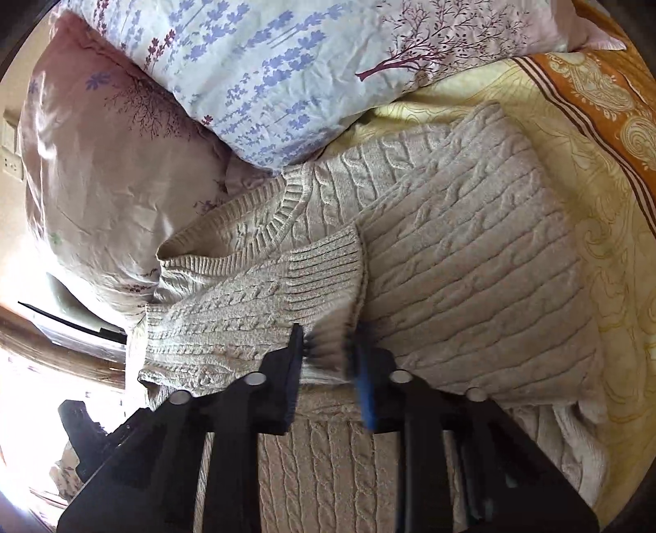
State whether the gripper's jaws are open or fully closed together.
Open, with a gap between them

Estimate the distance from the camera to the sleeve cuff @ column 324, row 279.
~14.1 cm

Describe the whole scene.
A beige cable-knit sweater lies partly folded on a bed with a yellow and orange patterned cover. Two pillows with flower and tree prints rest beyond it, and a black two-jawed gripper reaches in from the bottom of the view.

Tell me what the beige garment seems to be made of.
Knitted yarn, perhaps wool or cotton

